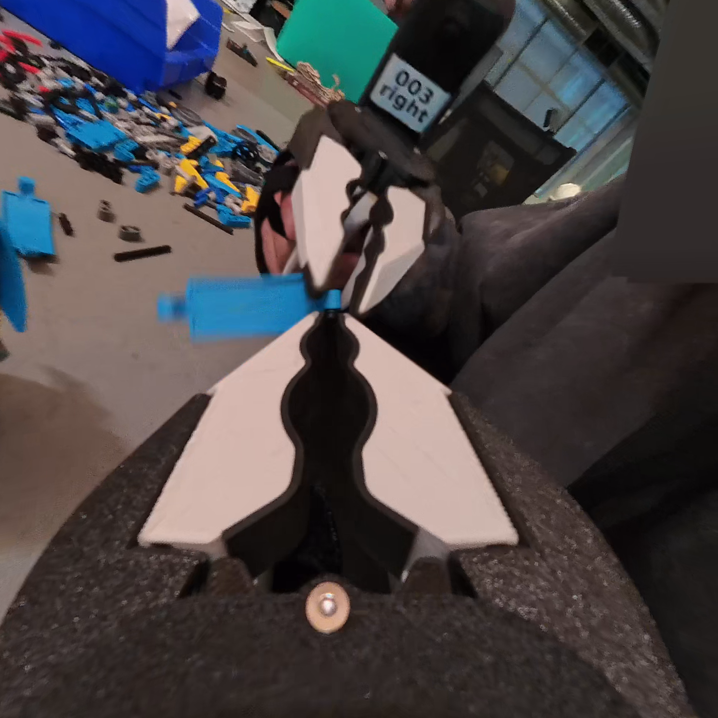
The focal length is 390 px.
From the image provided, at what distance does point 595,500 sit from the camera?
0.194m

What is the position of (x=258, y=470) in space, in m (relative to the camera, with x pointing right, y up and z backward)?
(-0.020, -0.021, -0.074)

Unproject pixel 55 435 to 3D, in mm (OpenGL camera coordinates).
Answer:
(-135, -33, -164)

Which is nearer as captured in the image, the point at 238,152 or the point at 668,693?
the point at 668,693

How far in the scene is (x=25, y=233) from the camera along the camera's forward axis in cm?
21.5

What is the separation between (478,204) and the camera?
135.2cm

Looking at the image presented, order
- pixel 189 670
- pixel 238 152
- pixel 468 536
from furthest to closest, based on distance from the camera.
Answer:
pixel 238 152 → pixel 468 536 → pixel 189 670

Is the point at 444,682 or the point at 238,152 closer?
the point at 444,682

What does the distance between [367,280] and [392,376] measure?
0.215 feet

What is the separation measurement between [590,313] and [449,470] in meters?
0.192

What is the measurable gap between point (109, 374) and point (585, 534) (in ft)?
0.702

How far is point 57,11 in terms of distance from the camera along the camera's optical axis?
1.218 ft

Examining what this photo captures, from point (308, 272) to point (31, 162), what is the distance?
26.2 cm

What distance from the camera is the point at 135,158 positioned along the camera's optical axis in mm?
340

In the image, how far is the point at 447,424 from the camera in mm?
88

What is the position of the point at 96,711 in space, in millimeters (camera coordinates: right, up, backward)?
(-29, -38, -41)

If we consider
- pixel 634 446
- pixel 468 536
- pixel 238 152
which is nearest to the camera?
pixel 468 536

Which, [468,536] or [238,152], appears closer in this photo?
[468,536]

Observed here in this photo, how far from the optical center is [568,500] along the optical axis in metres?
0.074

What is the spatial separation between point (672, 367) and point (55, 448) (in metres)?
0.283

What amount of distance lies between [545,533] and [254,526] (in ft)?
0.159

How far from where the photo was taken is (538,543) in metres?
0.066

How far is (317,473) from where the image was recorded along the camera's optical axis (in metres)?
0.214
